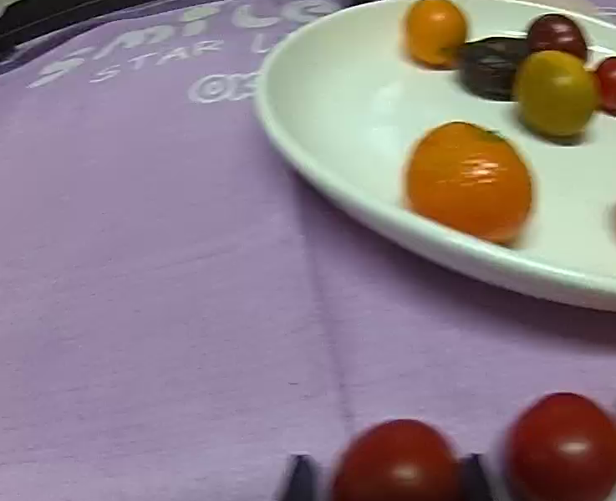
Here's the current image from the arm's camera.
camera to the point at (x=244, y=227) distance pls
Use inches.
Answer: 7 inches.
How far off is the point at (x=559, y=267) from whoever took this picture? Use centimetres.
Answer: 12 centimetres.
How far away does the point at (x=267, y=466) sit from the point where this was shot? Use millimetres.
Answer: 124 millimetres.
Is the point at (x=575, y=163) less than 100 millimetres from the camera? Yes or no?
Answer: No.
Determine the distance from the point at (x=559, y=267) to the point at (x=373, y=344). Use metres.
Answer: 0.06 metres.
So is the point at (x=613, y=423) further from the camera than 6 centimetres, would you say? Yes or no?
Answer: Yes.
